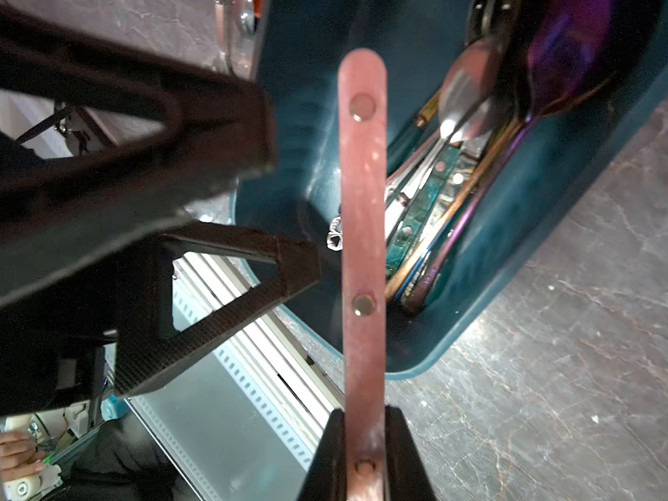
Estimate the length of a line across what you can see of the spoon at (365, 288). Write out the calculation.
Real size ≈ 1.1 cm
Opposite edges: (342, 288), (384, 288)
Size in the image = 384 - 342 = 42 px
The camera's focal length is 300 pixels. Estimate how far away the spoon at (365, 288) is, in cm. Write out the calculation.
Distance from the camera = focal length · real size / size in the image = 300 · 1.1 / 42 = 7.9 cm
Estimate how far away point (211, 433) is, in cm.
51.4
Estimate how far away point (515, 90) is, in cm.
15.0
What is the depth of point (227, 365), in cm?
41.0
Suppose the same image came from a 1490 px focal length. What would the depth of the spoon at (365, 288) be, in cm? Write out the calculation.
Distance from the camera = focal length · real size / size in the image = 1490 · 1.1 / 42 = 39.0 cm
